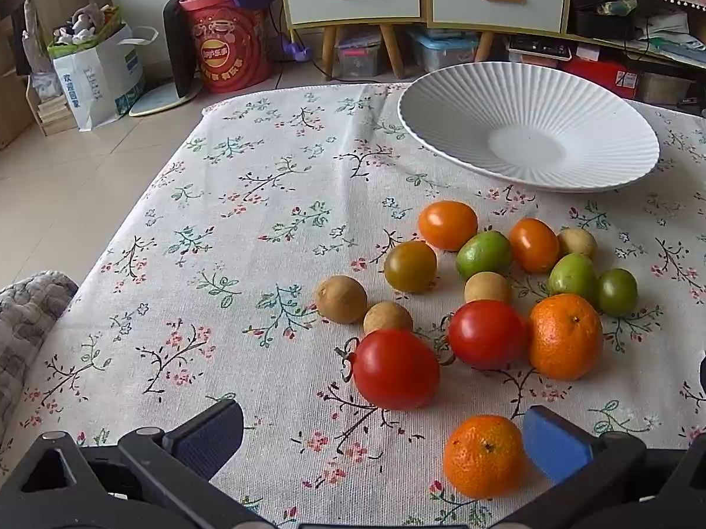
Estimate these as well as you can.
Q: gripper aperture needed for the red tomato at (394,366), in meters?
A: 0.039 m or so.
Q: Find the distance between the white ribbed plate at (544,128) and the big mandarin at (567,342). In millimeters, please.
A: ~239 mm
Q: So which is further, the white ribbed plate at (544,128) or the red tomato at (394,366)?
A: The white ribbed plate is more distant.
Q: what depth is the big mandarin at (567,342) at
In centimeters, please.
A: Approximately 18.9 cm.
